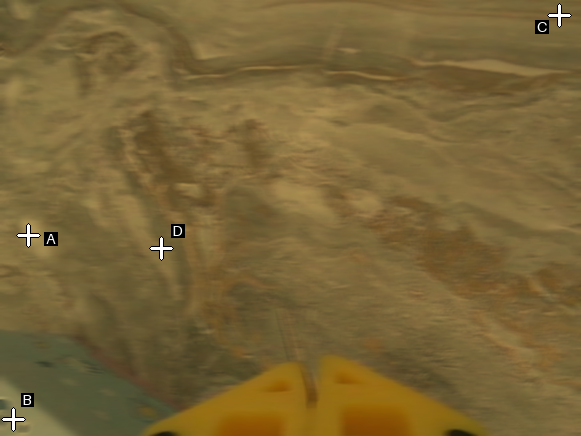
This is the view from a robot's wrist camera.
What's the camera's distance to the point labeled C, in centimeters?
About 21.2 centimeters
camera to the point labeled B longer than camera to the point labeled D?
No
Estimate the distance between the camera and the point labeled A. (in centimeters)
About 25.3 centimeters
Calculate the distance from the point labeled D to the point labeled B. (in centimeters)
About 10.6 centimeters
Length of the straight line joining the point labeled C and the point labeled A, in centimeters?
About 30.9 centimeters
